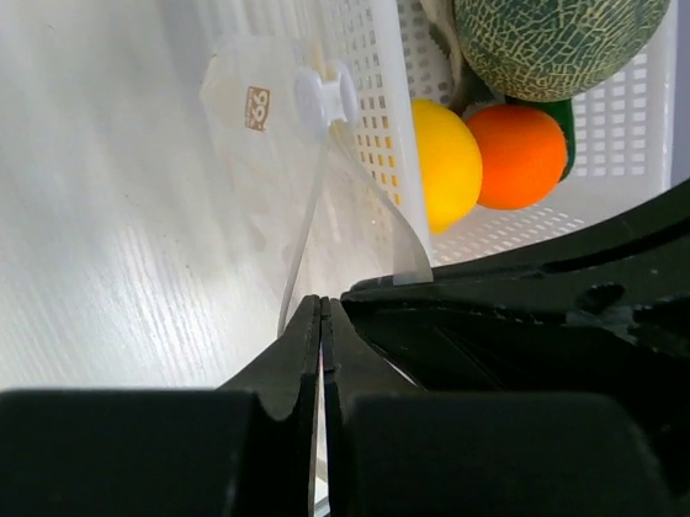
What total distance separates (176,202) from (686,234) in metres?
0.241

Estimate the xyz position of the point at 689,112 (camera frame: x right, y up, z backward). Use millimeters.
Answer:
(429, 182, -602)

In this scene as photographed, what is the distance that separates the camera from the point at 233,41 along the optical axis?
27.0 centimetres

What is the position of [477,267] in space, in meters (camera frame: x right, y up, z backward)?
(0.036, -0.002, -0.132)

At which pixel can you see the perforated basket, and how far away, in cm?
(366, 85), 23.6 cm

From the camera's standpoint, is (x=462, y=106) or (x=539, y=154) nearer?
(x=539, y=154)

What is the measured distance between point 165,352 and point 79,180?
4.29 inches

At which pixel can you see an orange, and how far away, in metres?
(516, 155), 0.324 metres

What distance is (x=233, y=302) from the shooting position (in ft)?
0.987

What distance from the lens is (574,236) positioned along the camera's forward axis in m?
0.120

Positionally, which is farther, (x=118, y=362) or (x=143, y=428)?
(x=118, y=362)

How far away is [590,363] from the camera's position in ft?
0.348

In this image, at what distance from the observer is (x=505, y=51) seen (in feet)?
0.910

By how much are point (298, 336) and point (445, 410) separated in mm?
78

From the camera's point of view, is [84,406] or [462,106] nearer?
[84,406]

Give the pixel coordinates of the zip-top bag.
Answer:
(261, 190)

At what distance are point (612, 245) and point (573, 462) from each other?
90 millimetres

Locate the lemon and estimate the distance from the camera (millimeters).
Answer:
[446, 161], 294 millimeters

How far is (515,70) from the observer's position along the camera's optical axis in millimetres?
285

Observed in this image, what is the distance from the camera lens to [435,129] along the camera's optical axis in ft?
0.960

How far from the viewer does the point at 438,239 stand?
379 mm
